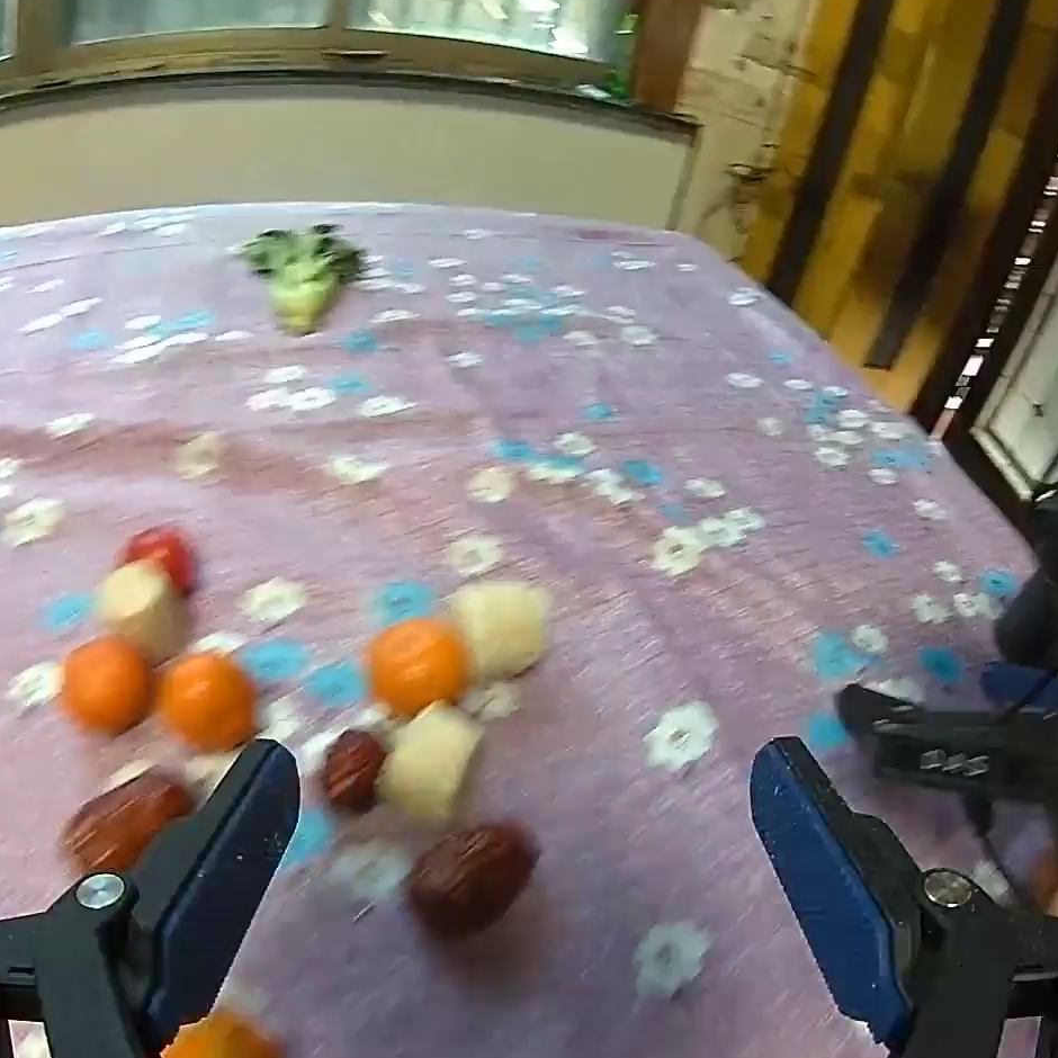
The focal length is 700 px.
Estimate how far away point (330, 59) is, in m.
1.043
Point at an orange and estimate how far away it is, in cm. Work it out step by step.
Position in the image: (417, 664)
Edges: (369, 680), (466, 649)
Span in the image = sqrt((466 - 369)**2 + (680 - 649)**2) = 102 px
True span ~ 3.5 cm
Distance from the camera = focal length * true span / span in the image = 700 * 3.5 / 102 = 24.0 cm
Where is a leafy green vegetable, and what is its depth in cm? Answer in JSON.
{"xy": [304, 267], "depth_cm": 46.4}
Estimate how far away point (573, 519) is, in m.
0.335
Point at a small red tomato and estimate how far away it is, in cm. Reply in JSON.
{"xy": [166, 547], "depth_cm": 24.7}
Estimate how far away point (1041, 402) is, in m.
1.773
